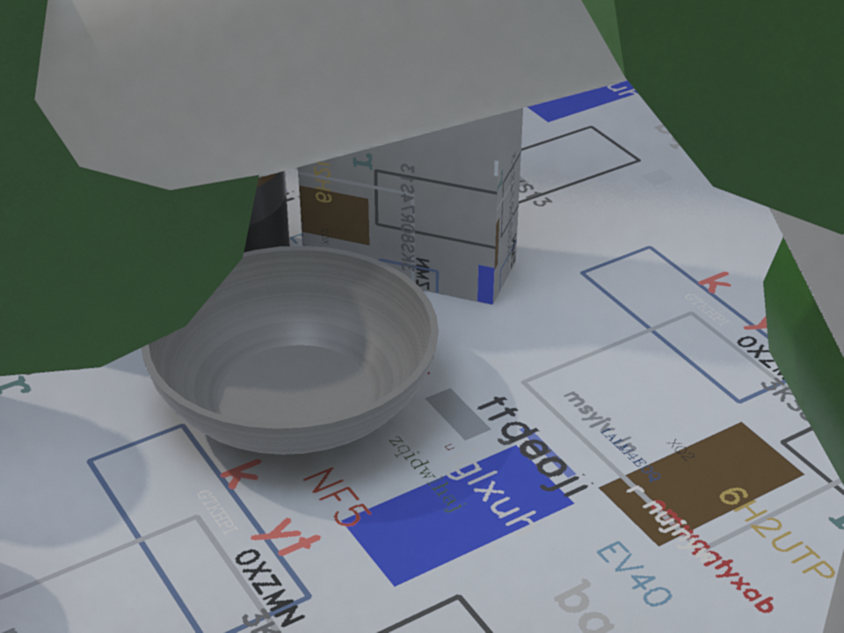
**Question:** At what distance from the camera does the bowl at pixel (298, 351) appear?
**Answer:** I'd say 61.7 cm.

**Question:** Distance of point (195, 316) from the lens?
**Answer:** It's 60.7 cm away.

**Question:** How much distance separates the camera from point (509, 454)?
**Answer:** Close to 57.3 cm.

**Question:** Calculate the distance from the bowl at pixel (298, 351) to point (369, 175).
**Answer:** It comes to 8.2 cm.

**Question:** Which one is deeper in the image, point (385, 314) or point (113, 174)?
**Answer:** Point (385, 314), I'd say.

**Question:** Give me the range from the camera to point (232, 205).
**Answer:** It's roughly 28.9 cm from the lens.

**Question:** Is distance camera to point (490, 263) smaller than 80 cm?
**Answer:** Yes.

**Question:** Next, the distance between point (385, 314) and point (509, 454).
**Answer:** That's roughly 8.4 cm.

